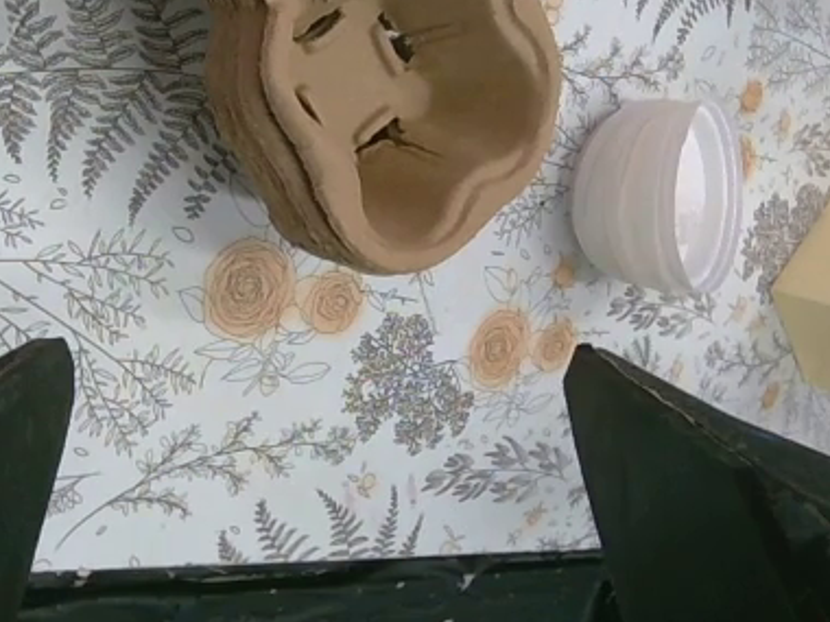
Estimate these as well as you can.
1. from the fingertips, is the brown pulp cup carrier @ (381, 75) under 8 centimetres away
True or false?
False
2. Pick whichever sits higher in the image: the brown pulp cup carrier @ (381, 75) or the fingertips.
The brown pulp cup carrier @ (381, 75)
